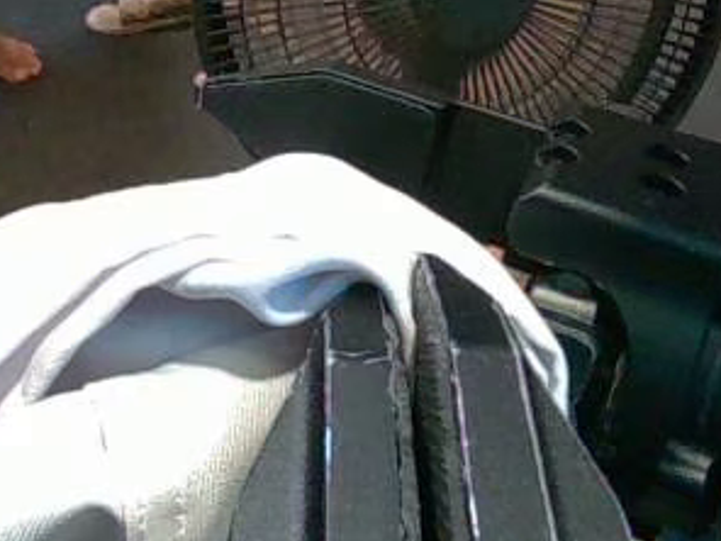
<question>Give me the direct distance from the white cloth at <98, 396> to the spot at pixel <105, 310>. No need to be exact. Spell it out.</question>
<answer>one centimetre</answer>
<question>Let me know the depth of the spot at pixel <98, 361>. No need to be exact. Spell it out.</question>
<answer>ten centimetres</answer>
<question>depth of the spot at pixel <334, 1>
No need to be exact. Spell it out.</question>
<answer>fifty-eight centimetres</answer>
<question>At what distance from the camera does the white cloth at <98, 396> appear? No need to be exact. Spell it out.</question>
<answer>ten centimetres</answer>
